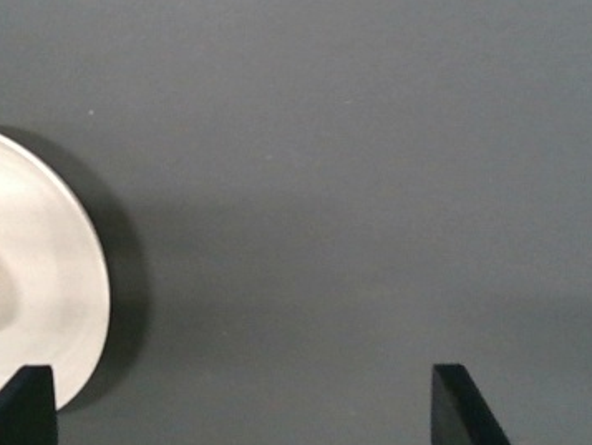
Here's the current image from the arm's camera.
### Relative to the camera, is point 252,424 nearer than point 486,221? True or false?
false

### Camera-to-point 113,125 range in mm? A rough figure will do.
369 millimeters

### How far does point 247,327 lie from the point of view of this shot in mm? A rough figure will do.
396 millimeters

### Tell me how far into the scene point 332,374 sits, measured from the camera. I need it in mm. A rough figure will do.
396 millimeters

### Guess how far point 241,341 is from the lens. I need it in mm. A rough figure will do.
399 millimeters

